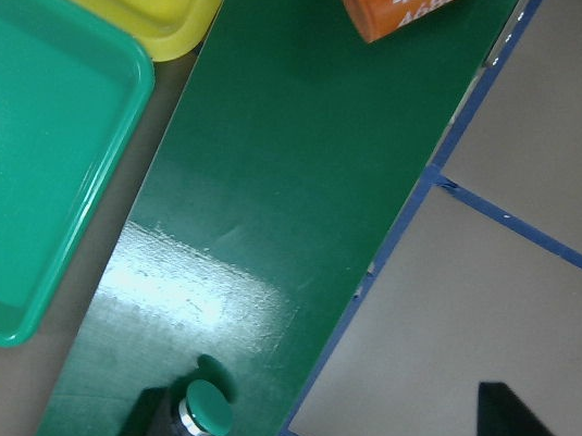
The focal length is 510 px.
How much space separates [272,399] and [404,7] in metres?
0.252

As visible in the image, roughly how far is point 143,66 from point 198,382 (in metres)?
0.209

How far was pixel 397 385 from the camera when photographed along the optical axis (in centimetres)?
42.0

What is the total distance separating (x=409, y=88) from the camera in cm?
29.7

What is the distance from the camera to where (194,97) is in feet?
0.971

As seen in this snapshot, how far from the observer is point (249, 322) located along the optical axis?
328mm

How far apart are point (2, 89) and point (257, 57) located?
0.194m

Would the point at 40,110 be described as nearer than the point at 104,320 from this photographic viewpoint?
No

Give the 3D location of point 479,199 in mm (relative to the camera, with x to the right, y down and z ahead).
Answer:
(143, -14, 387)

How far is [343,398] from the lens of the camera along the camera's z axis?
421mm

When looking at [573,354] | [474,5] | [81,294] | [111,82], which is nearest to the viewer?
[474,5]

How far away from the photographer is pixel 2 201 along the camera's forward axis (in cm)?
37.2

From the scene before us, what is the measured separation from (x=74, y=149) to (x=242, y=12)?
165 millimetres

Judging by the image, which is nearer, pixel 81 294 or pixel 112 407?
pixel 112 407

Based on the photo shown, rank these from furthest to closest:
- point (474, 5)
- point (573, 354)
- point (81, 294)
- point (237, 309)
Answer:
point (573, 354), point (81, 294), point (237, 309), point (474, 5)

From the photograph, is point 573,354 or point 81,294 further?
point 573,354

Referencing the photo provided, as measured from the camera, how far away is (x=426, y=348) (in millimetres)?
414

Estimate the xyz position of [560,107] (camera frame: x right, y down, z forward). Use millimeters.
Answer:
(198, -82, 373)

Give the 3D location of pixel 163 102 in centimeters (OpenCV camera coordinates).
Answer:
(-9.2, -8.3, 36.4)

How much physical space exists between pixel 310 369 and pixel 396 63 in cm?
20.0

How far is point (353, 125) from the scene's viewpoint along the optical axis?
11.85 inches

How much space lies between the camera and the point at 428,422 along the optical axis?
1.408 feet

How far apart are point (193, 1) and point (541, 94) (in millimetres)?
256
